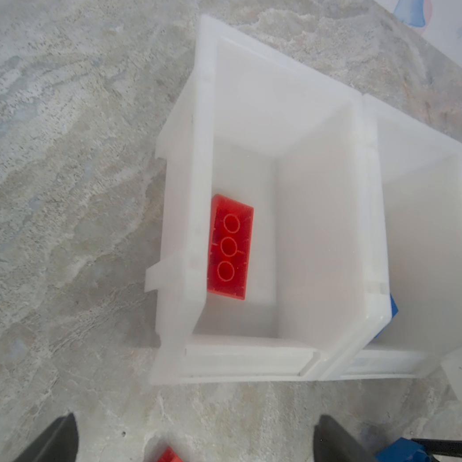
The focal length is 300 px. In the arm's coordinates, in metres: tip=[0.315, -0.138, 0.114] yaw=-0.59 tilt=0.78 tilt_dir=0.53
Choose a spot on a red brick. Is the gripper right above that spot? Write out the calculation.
Red brick: pixel (229, 246)
Where the gripper would land: (127, 382)
Error right in the image: about 0.063 m
Error up in the image: about 0.084 m
Image right, in the arm's axes = (cos(yaw), sin(yaw)) = (cos(-0.59), sin(-0.59)) = (0.831, -0.556)
Image up, in the arm's axes = (-sin(yaw), cos(yaw)) = (0.556, 0.831)
Move = error right * image right + error up * image up = 0.063 * (0.831, -0.556) + 0.084 * (0.556, 0.831) = (0.099, 0.035) m
Target = tip + move = (0.315, -0.138) + (0.099, 0.035) = (0.414, -0.103) m
Length of the move = sqrt(0.099^2 + 0.035^2) = 0.105 m
Lined up (within 0.02 m)? 0.105 >= 0.02, so no
